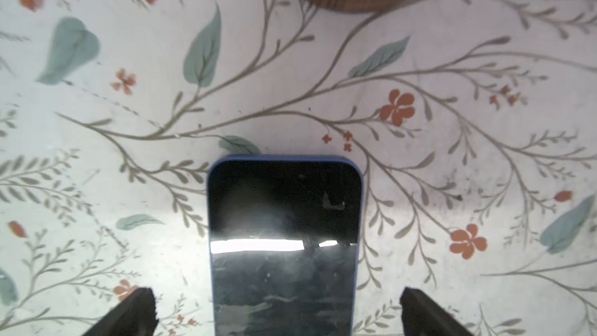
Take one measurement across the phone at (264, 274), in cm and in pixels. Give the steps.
Actual size: about 7.2 cm
Edges: (211, 274), (356, 274)
Size in pixels = 356 - 211 = 145 px
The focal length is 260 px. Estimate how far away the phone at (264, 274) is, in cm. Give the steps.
Depth = focal length * actual size / size in pixels = 260 * 7.2 / 145 = 12.9 cm
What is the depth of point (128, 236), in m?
0.132
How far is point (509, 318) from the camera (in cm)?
14.3
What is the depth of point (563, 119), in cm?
12.1
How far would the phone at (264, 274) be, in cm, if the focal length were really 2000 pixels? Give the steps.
Depth = focal length * actual size / size in pixels = 2000 * 7.2 / 145 = 99.3 cm
